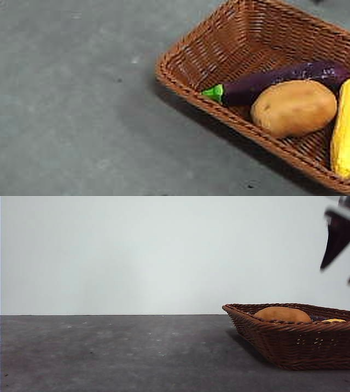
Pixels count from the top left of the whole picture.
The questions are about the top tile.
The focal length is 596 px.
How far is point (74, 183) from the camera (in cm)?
69.1
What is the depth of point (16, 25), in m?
0.90
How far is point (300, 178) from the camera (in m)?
0.65
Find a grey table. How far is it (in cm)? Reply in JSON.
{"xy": [28, 121], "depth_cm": 76.7}
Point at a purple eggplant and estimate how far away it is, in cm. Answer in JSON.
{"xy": [248, 87], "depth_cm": 70.7}
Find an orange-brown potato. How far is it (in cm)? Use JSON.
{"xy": [292, 109], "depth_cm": 65.2}
